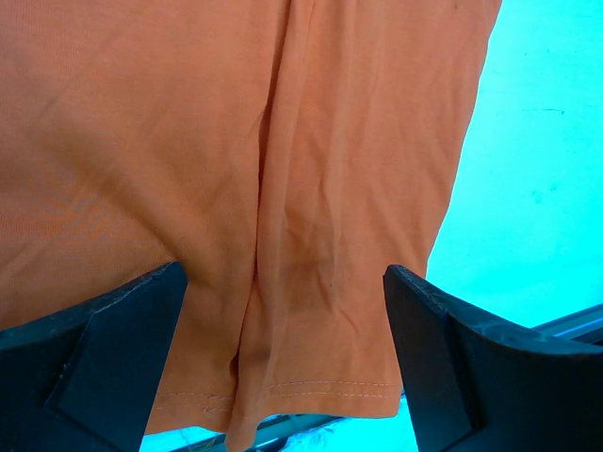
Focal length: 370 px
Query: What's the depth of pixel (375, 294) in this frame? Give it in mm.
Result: 190
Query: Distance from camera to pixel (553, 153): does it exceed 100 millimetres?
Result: Yes.
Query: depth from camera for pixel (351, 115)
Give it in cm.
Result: 16.3
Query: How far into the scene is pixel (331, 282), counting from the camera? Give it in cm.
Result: 17.5
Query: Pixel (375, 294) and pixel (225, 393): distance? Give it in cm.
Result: 8.6
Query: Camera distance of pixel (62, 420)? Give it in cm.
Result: 7.6
